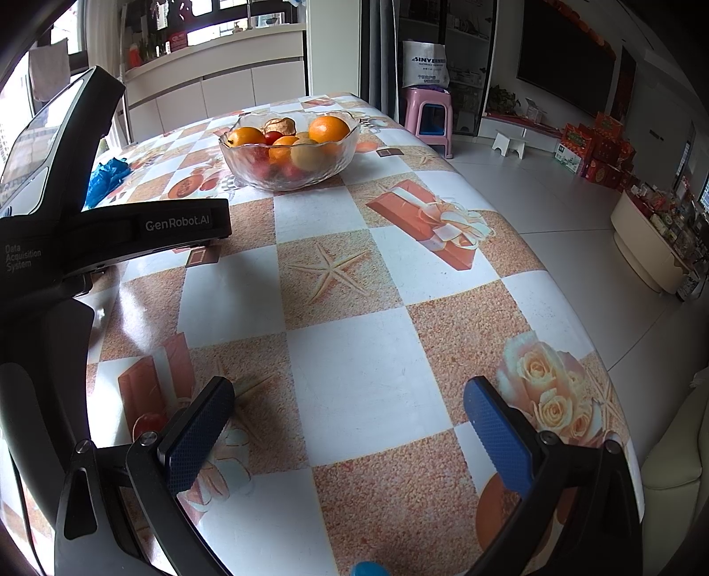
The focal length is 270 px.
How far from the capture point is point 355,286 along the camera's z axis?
14.9 centimetres

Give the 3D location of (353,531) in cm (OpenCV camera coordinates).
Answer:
(0.2, 8.7, 7.7)

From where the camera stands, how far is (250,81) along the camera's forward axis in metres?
1.036

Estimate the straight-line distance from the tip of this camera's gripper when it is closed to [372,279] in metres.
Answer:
0.056

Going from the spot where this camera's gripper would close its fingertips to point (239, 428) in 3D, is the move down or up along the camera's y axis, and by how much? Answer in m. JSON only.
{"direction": "down", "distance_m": 0.018}

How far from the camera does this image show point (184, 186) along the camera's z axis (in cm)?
23.5

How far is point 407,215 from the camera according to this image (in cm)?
18.9

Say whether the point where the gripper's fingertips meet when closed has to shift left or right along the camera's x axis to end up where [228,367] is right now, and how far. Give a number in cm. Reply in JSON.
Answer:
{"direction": "left", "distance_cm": 5.8}

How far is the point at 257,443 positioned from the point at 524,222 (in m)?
1.493

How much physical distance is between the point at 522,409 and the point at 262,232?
190mm

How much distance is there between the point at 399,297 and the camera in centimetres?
14.5

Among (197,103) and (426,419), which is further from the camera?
(197,103)

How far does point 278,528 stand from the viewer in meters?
0.077

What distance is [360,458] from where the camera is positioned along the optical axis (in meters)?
0.096

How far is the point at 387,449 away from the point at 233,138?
245 millimetres

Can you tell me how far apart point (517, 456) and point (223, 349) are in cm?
13.3

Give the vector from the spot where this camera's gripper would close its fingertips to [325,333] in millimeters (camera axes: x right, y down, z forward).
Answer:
(-12, -22, 2)

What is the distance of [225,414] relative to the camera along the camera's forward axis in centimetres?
9.8

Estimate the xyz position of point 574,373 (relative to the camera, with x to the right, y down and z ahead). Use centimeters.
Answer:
(12.4, 3.9, 10.7)

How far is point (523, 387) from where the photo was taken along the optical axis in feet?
0.356

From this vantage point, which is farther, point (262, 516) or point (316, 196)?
point (316, 196)

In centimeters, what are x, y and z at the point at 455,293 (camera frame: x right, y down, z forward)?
(6.0, -0.5, 14.4)

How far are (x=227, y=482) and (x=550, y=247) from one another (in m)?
1.450

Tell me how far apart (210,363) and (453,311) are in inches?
5.03

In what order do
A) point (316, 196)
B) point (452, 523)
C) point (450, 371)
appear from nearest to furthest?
point (452, 523), point (450, 371), point (316, 196)

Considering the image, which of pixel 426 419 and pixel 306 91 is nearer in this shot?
pixel 426 419

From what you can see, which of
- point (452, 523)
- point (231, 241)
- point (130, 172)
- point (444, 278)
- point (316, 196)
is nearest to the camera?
point (452, 523)
